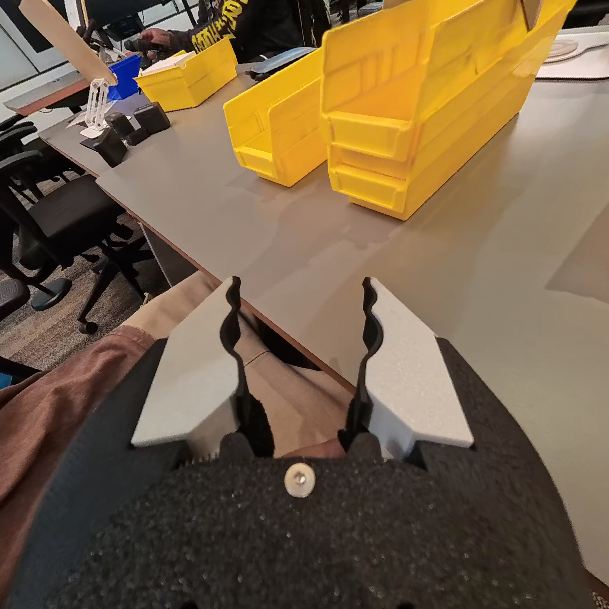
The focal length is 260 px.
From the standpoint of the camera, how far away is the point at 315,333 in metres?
0.228

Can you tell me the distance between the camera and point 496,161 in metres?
0.302

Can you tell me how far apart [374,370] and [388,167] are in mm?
227

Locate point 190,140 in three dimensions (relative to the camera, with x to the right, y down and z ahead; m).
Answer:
(-0.276, -0.398, 0.620)

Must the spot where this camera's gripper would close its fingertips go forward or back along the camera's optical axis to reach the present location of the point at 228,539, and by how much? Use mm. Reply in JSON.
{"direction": "back", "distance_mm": 110}

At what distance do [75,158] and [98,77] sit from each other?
1.132ft

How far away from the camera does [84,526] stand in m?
0.047

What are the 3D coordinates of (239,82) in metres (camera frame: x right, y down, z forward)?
(-0.217, -0.747, 0.859)

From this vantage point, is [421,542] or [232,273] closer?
[421,542]

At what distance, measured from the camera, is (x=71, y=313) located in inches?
56.87

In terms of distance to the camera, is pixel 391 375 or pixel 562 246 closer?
pixel 391 375

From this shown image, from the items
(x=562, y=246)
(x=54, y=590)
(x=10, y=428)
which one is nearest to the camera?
(x=54, y=590)

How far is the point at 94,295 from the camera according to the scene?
1.283m

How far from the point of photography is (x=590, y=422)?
14.9 cm

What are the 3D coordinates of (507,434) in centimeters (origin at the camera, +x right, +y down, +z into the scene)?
(4.8, 3.1, 6.1)

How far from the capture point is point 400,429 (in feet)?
0.207

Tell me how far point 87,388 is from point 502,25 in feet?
1.786

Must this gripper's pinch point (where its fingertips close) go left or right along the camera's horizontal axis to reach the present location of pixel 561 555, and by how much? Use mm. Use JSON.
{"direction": "right", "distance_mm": 45}

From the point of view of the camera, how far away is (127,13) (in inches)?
102.50

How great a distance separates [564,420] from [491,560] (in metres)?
0.171

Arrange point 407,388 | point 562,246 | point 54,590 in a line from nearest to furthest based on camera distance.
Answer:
point 54,590
point 407,388
point 562,246

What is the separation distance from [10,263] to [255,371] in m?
1.189

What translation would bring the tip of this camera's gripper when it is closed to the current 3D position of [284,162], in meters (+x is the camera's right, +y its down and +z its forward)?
(-0.026, -0.176, 0.191)

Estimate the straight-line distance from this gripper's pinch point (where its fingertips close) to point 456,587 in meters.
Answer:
0.130

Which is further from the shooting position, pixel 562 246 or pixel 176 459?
pixel 562 246

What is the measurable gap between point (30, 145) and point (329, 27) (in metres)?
1.872

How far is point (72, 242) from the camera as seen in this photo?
0.979 metres
